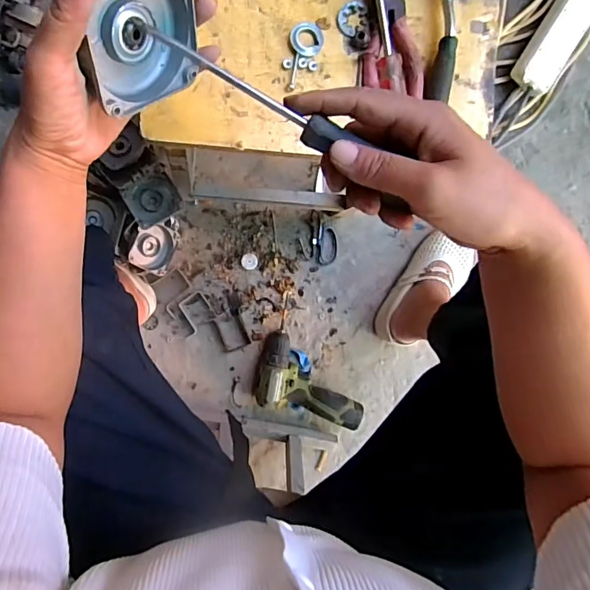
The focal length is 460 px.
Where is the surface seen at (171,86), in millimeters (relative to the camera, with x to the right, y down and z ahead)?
(-86, -144, 293)

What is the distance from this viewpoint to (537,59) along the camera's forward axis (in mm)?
890

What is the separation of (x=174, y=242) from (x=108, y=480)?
0.470 meters

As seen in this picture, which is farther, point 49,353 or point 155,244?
point 155,244

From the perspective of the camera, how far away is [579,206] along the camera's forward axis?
3.191ft

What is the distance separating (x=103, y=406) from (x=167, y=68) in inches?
11.03

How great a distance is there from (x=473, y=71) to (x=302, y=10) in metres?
0.174

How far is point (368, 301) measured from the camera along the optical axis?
91.3 centimetres

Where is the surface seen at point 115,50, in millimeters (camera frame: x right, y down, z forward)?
(-110, -150, 252)

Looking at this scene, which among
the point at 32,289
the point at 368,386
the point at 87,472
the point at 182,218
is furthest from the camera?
the point at 368,386

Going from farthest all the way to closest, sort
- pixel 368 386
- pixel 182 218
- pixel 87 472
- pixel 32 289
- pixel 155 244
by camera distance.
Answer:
pixel 368 386 > pixel 182 218 > pixel 155 244 > pixel 87 472 > pixel 32 289

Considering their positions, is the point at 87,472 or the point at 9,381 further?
the point at 87,472

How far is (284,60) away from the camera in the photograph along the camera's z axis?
0.417m

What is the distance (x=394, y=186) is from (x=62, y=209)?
21.0 cm

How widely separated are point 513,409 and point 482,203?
0.187 m

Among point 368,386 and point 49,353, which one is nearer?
point 49,353

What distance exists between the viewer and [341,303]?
2.968 ft

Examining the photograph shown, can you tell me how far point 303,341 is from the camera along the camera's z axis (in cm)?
88.9

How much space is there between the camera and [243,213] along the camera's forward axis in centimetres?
84.8

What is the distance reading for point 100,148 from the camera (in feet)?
0.938

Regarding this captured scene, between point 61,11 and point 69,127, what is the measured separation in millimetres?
68

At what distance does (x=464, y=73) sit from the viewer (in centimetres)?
45.6

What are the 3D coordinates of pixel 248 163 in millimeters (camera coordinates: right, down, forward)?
(-94, -253, 845)
